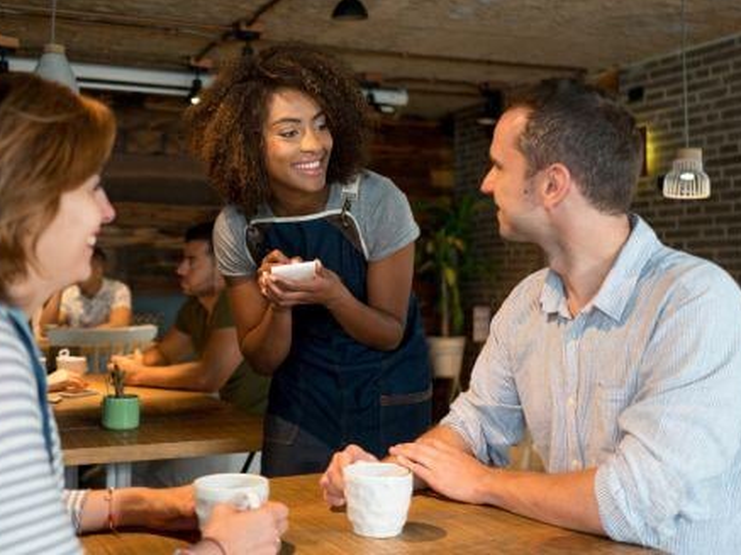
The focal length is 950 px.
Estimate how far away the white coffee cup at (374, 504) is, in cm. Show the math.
Edge pixels: (378, 461), (379, 539)
Real size ≈ 10.5 cm
Apparent size = √((379 - 378)² + (539 - 461)²) = 78 px
Distance = focal length · real size / apparent size = 950 · 10.5 / 78 = 127.9 cm
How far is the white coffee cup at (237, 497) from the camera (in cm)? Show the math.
Edge pixels: (195, 507), (269, 481)
Real size ≈ 10.4 cm
Apparent size = √((269 - 195)² + (507 - 481)²) = 78 px
Distance = focal length · real size / apparent size = 950 · 10.4 / 78 = 126.7 cm
